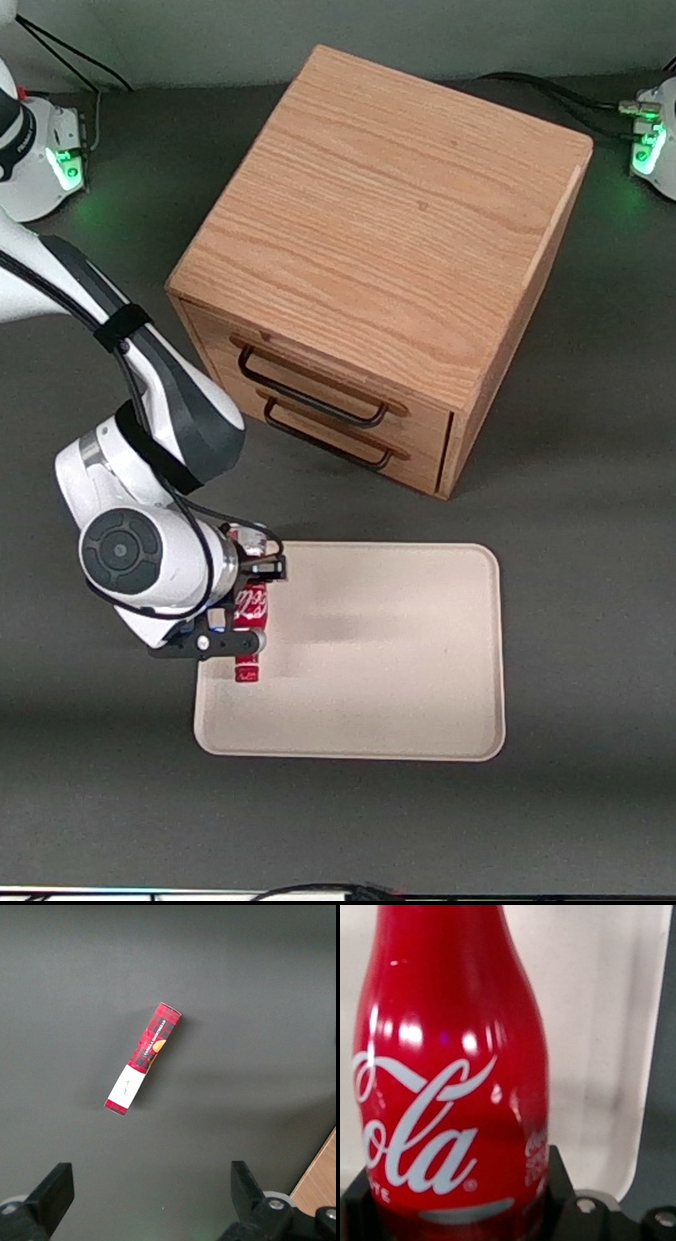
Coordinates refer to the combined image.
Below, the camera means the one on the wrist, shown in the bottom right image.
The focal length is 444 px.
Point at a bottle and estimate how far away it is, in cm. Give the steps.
Pixel: (451, 1049)
Edge pixels: (358, 1015), (539, 1012)
Span in the image = √((539 − 358)² + (1015 − 1012)²) = 181 px
Actual span ≈ 4.2 cm
Depth = focal length × actual span / span in the image = 444 × 4.2 / 181 = 10.3 cm
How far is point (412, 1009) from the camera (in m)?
0.094
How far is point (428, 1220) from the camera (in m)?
0.105
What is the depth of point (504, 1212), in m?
0.107
